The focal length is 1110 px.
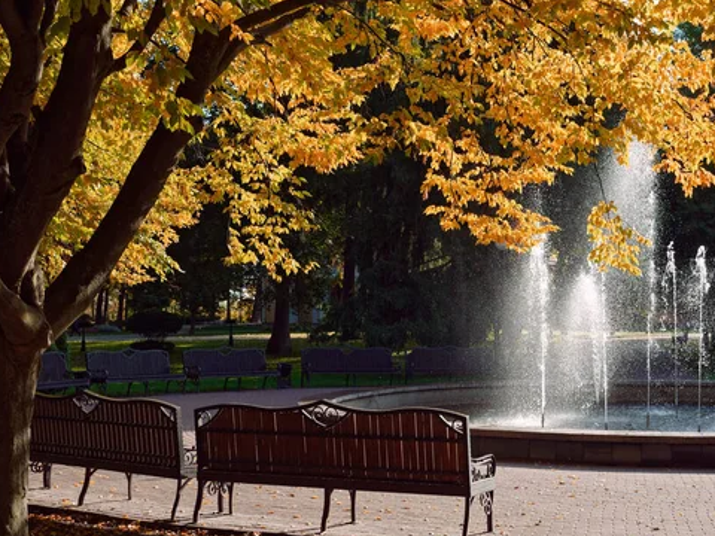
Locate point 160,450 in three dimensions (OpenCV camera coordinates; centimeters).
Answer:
(-160, 148, 896)

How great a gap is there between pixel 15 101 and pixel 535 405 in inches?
605

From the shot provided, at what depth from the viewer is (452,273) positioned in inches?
1182

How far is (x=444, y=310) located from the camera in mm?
29603

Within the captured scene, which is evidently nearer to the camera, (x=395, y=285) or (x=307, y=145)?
(x=307, y=145)

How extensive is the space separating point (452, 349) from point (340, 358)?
2494 millimetres

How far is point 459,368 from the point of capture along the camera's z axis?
24.4 metres

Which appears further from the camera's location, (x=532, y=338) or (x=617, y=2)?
(x=532, y=338)

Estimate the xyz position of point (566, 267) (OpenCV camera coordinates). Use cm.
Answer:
(576, -2, 3035)

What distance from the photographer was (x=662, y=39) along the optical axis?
24.3ft

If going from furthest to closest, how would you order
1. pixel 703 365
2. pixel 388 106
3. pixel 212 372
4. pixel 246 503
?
pixel 703 365 > pixel 388 106 > pixel 212 372 > pixel 246 503

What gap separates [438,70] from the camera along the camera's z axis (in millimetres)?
9485

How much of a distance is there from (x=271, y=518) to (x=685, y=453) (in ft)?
18.0

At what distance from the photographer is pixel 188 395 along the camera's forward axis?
21405mm

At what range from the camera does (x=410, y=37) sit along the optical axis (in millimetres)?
8969

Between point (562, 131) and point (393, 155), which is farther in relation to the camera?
point (393, 155)

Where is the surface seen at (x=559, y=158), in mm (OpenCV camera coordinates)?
(1739, -943, 9524)

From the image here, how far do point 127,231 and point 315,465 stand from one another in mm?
2742

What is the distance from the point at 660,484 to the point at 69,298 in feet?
22.4

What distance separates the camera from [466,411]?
1873cm

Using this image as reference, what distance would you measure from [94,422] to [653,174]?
26.3 metres

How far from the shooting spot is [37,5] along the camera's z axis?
6.05m

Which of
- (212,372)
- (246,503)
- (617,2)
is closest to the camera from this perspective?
(617,2)
